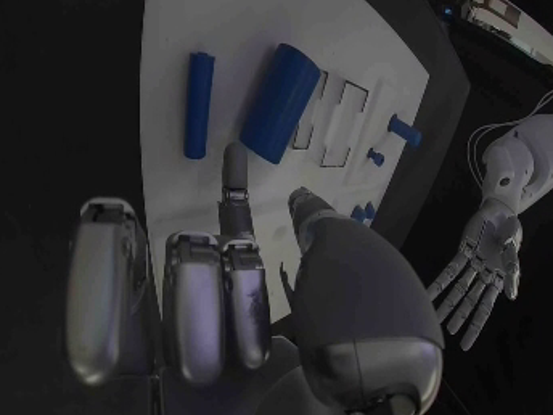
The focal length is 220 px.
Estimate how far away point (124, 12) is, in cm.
7.5
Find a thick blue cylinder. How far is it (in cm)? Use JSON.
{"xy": [290, 82], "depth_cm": 12.1}
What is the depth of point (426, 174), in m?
0.475
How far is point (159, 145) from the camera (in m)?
0.120
